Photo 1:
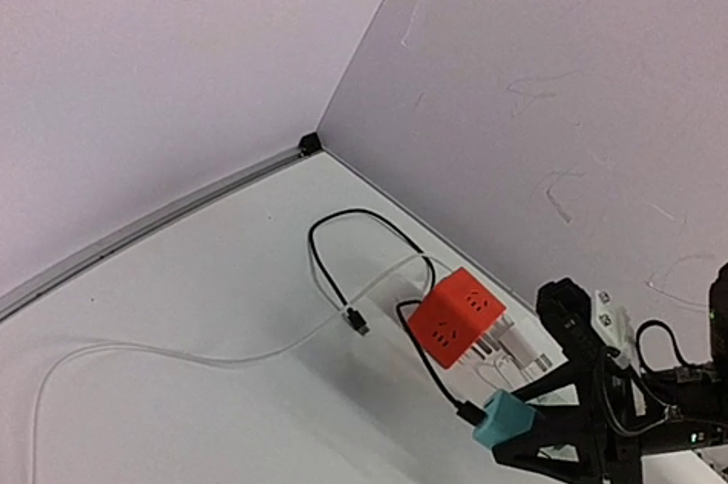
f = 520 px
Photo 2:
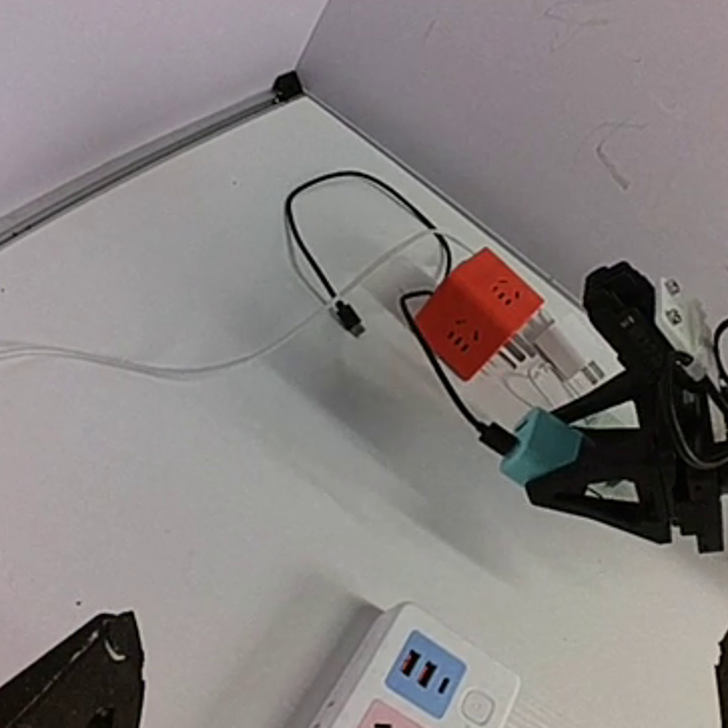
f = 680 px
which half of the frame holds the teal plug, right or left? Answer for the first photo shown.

right

